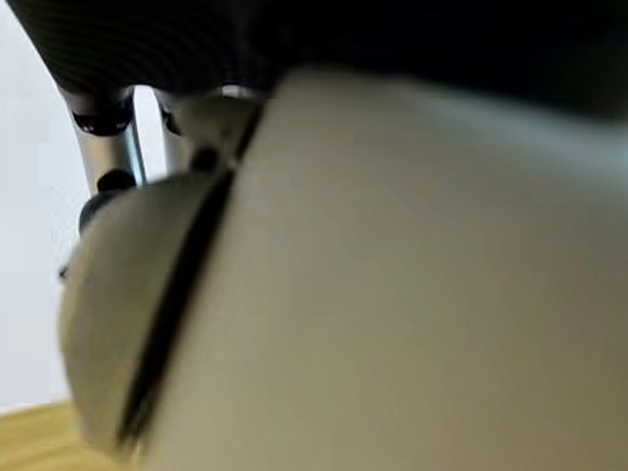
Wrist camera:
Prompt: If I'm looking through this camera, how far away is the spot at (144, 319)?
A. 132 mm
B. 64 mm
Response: B

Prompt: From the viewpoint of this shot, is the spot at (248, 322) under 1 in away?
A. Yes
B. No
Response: B

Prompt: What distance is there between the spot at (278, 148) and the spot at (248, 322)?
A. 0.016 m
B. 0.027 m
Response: B

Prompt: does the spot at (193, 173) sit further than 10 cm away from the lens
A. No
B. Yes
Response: A

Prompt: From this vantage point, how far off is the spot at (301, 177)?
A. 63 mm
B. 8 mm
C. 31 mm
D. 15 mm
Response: A

